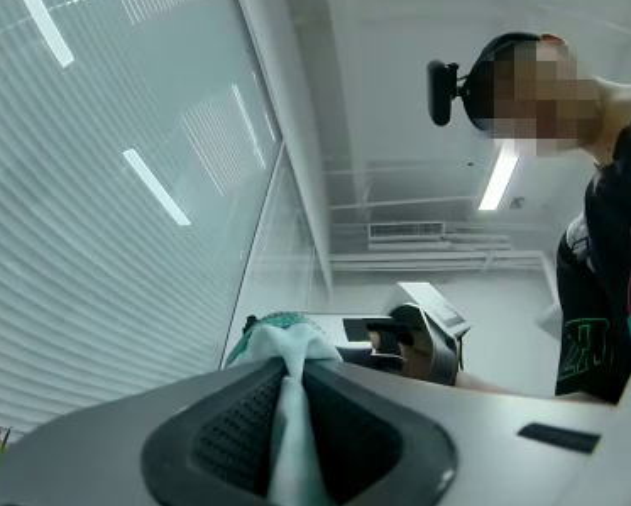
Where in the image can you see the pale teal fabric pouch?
(286,341)

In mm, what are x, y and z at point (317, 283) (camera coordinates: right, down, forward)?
(18, 284, 2382)

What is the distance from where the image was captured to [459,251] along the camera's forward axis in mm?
2822

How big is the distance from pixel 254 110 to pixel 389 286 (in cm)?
268.7

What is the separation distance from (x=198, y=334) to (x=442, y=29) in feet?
8.080

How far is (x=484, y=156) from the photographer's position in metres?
2.350

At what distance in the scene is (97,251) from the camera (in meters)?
0.364

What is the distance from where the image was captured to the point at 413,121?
2.135m

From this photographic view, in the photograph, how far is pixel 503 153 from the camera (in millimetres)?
1725

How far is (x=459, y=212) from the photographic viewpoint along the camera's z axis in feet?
9.656

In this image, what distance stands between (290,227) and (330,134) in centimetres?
134.8

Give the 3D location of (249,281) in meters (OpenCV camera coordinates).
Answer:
(-0.249, 0.113, 0.953)

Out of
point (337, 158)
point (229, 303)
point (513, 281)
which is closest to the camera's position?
point (229, 303)

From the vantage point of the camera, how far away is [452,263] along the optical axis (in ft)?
9.497

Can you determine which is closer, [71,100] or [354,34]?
[71,100]

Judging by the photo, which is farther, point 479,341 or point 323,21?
point 479,341

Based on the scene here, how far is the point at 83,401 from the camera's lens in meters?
0.314

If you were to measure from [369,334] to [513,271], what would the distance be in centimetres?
388.4
